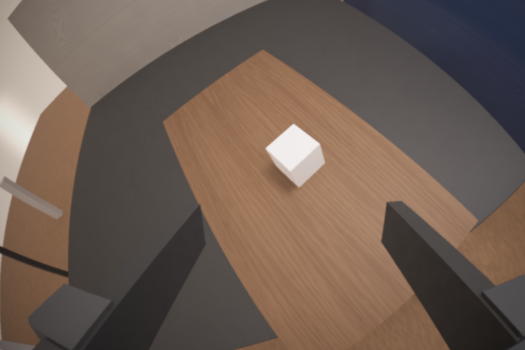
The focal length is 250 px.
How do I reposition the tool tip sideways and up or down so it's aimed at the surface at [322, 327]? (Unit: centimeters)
Right by 4.4 centimeters and down by 22.3 centimeters.
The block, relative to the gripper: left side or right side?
Right.
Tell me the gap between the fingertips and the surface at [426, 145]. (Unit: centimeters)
34.7 centimeters.
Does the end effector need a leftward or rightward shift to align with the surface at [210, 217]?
Left.
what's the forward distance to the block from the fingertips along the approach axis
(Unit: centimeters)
24.5 centimeters.
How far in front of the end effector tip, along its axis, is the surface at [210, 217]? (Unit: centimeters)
27.6 centimeters.
